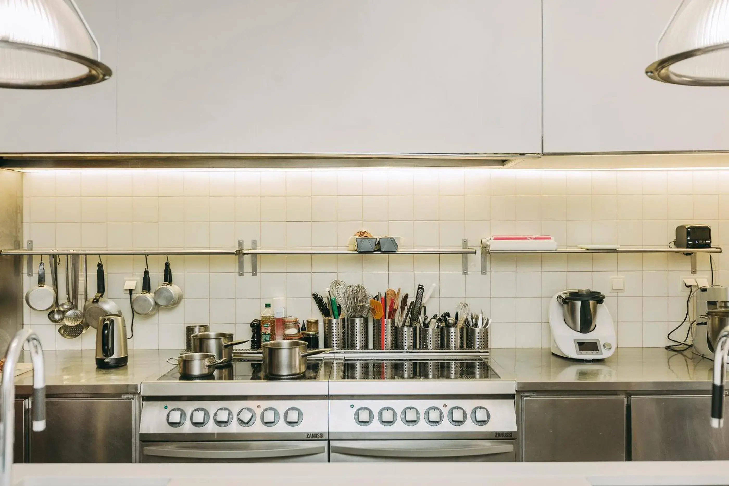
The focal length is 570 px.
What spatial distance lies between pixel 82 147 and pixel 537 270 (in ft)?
6.81

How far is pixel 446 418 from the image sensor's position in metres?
2.04

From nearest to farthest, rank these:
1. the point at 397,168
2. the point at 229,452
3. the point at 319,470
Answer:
the point at 319,470, the point at 229,452, the point at 397,168

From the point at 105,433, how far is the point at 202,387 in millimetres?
380

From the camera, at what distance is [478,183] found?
107 inches

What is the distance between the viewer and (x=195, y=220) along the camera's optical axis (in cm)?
270

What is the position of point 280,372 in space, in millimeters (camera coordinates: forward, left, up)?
(2150, 321, -493)

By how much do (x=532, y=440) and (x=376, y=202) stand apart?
4.13 feet

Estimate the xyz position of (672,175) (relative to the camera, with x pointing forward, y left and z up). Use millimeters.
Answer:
(2725, -1482, 325)

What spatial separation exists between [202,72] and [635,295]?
221 cm

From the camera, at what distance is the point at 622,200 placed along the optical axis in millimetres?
2727

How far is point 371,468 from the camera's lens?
1262 mm

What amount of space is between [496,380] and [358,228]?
3.28ft

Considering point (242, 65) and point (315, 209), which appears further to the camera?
point (315, 209)

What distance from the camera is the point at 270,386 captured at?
6.77 ft

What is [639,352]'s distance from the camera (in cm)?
261

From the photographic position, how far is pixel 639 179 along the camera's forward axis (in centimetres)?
273

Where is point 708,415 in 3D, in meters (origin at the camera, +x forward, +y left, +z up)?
(2.07, -1.26, -0.63)

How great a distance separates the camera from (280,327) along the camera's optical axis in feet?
8.43

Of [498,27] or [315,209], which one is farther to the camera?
[315,209]

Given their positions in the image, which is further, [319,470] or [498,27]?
[498,27]

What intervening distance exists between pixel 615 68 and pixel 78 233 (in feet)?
8.13

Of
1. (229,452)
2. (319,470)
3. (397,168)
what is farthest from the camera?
(397,168)
